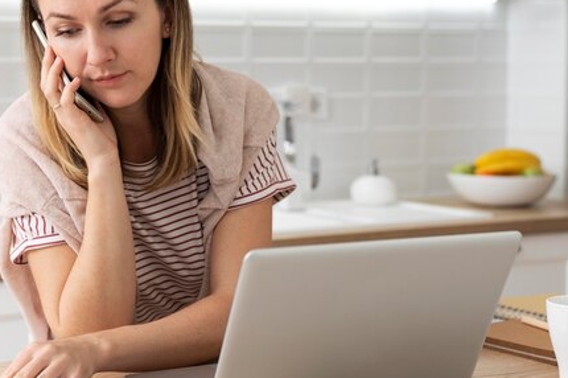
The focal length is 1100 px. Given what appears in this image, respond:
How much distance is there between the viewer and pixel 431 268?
120 cm

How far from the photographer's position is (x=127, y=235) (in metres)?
1.67

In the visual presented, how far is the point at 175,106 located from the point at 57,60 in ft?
0.68

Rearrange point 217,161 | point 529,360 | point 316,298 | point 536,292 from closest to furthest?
point 316,298
point 529,360
point 217,161
point 536,292

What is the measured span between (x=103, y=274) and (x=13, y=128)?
0.95 ft

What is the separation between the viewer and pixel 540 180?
3.26 m

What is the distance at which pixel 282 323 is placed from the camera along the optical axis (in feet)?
3.74

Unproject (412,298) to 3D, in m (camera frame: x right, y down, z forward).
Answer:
(0.14, 0.12, 1.21)

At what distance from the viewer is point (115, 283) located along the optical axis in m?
1.65

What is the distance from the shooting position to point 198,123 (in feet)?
5.93

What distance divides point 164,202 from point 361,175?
1823 mm

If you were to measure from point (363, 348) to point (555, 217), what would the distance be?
2047 mm

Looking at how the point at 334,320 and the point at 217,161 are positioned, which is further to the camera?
the point at 217,161

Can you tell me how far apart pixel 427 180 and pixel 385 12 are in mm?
577

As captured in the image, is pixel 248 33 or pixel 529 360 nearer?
pixel 529 360

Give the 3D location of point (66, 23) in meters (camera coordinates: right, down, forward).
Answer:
(-0.32, -0.25, 1.62)

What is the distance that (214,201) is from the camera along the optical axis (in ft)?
5.88

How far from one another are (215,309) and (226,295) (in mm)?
60

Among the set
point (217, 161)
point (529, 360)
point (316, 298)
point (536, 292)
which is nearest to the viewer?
point (316, 298)

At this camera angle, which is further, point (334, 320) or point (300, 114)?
point (300, 114)

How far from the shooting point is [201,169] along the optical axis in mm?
1833

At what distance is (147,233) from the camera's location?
1.82m

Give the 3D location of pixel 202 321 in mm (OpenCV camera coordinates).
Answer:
(-115, 188, 1557)
